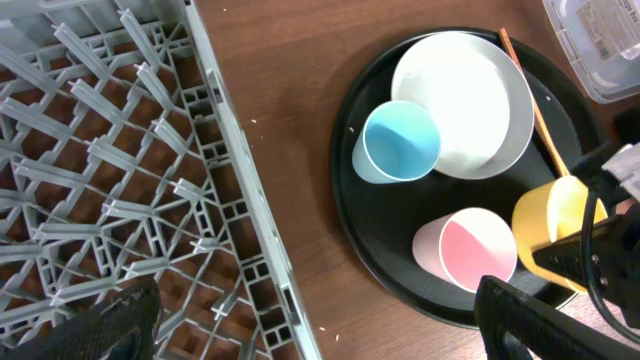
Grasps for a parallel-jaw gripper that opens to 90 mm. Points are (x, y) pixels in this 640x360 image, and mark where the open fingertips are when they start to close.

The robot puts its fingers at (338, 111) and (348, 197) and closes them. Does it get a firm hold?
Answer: No

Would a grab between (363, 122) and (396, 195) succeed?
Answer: Yes

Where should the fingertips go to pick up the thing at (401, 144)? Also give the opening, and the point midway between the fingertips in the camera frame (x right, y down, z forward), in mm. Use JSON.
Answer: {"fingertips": [[356, 124], [410, 187]], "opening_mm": 90, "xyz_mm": [68, -27, 354]}

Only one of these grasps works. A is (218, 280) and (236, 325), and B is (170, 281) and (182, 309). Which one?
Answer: A

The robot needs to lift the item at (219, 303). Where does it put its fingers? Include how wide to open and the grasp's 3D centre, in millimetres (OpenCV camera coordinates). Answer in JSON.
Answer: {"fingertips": [[206, 311], [245, 295]], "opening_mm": 35, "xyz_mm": [-82, 107, 281]}

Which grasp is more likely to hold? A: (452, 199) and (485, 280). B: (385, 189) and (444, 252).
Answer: A

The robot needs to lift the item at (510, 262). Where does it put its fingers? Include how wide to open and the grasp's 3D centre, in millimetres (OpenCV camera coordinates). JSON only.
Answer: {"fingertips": [[452, 204], [456, 293]], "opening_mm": 90, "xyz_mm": [137, 69, 332]}

